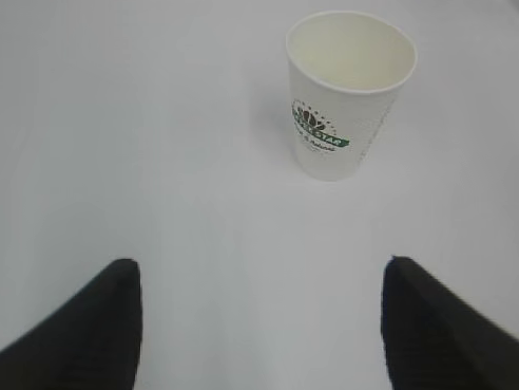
- longest dimension the paper cup
(Unit: m)
- Approximately 0.120 meters.
- how wide the paper cup is (m)?
- I'd put it at 0.079 meters.
- Estimate the camera's range to the paper cup. (Unit: m)
- 0.340 meters or so.
